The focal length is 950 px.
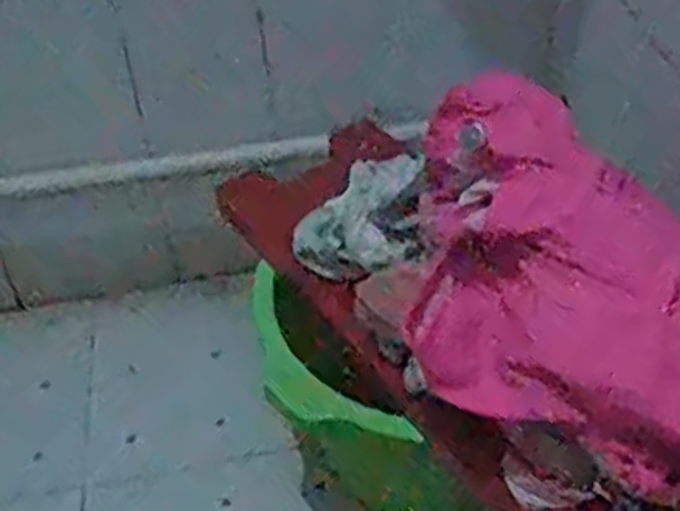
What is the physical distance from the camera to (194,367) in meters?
1.03

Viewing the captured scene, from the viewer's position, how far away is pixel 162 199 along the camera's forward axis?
1.04 m

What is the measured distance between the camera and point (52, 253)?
3.402 ft

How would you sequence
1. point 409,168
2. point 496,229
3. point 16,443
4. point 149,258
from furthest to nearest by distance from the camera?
1. point 149,258
2. point 16,443
3. point 409,168
4. point 496,229

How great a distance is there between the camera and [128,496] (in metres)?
0.93

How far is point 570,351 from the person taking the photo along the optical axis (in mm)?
613

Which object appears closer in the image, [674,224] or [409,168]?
[674,224]

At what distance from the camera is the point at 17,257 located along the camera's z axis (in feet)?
3.37

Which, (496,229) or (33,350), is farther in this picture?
(33,350)

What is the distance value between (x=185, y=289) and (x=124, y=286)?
0.219 ft

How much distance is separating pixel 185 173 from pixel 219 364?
8.16 inches

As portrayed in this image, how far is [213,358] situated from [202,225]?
0.15 meters

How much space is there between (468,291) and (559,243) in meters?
0.07

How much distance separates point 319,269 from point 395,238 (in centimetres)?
7.5

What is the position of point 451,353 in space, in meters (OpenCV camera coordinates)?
(0.074, 0.065, 0.637)

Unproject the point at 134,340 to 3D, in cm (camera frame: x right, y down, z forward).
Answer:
(-22.4, 9.3, 105.4)

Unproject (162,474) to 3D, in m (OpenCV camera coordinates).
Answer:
(-0.174, 0.214, 0.949)

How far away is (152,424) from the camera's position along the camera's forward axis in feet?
3.24

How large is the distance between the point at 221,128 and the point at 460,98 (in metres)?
0.41

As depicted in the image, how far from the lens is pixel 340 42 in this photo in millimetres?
973

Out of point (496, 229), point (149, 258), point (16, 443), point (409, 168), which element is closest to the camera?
point (496, 229)

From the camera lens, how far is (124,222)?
1045 millimetres

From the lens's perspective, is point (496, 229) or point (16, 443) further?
point (16, 443)
